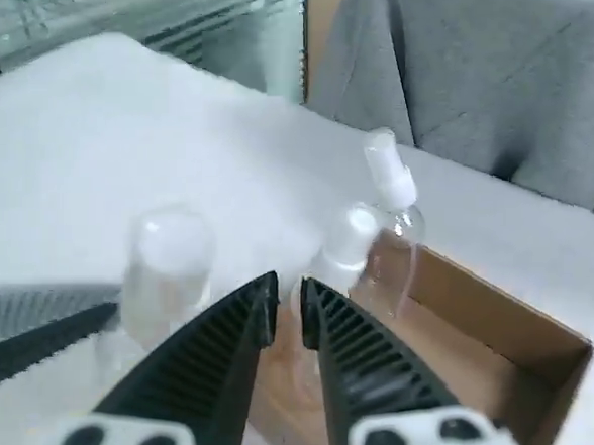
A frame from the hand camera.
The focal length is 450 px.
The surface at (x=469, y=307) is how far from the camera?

Estimated at 32.8cm.

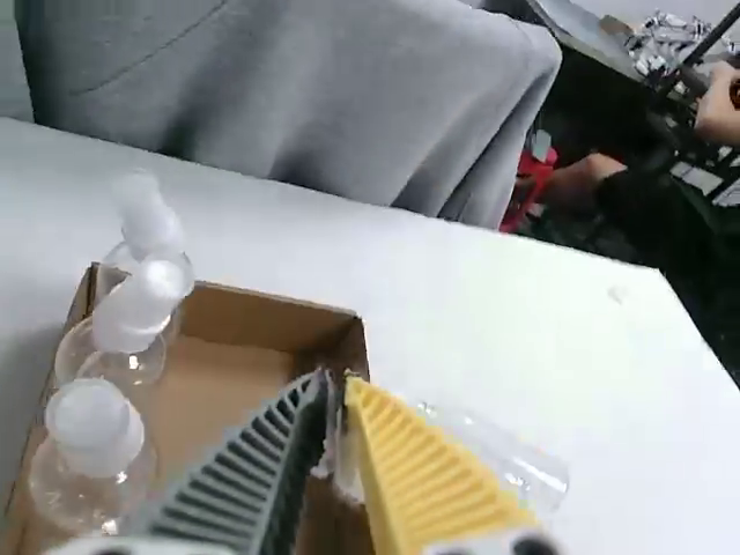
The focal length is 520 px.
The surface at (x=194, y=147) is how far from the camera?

Estimated at 43.4cm.

